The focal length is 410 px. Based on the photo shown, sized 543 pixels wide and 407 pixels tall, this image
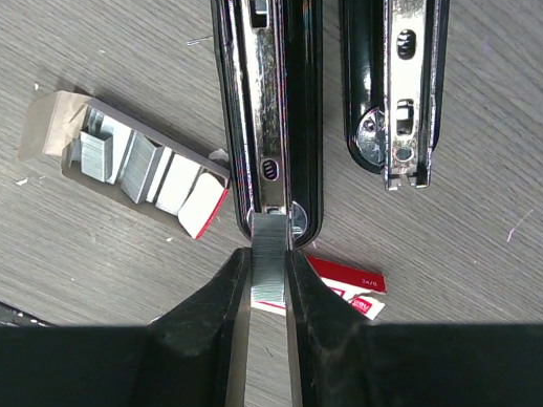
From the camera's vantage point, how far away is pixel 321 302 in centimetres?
9.3

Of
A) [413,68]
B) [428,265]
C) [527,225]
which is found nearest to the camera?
[413,68]

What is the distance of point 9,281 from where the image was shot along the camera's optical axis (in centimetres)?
26.0

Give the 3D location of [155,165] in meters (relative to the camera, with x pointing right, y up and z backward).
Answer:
(-0.051, 0.017, -0.182)

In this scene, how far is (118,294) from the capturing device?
0.26 meters

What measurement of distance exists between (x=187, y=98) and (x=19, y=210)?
0.400 ft

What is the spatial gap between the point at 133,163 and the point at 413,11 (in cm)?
12.7

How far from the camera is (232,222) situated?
0.689 feet

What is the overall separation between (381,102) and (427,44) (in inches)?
1.29

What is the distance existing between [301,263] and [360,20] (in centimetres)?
8.2

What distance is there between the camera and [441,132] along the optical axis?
168 millimetres

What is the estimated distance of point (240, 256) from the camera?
134mm

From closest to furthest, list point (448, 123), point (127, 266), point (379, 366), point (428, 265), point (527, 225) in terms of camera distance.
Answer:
point (379, 366)
point (448, 123)
point (527, 225)
point (428, 265)
point (127, 266)

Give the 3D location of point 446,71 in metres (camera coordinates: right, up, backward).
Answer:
(0.065, 0.049, -0.153)

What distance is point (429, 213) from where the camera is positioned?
0.635 ft

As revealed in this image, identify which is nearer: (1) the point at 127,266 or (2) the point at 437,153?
(2) the point at 437,153

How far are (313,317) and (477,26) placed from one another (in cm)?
12.1

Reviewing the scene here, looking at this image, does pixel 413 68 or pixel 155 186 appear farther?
pixel 155 186

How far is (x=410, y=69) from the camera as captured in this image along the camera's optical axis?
126 millimetres

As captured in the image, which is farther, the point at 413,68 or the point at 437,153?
the point at 437,153

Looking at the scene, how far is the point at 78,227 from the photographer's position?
0.22 m

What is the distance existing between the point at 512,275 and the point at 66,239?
24.2cm

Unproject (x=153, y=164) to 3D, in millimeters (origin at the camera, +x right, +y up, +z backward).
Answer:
(-51, 17, -180)
